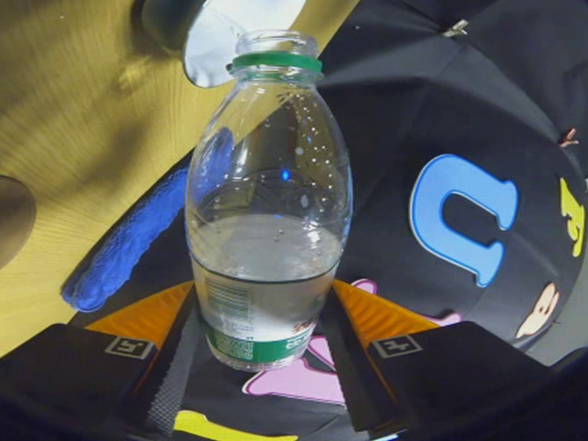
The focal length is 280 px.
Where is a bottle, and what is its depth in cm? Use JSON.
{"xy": [269, 185], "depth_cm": 9.2}
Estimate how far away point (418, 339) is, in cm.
7.0
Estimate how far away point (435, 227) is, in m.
0.502
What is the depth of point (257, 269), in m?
0.096
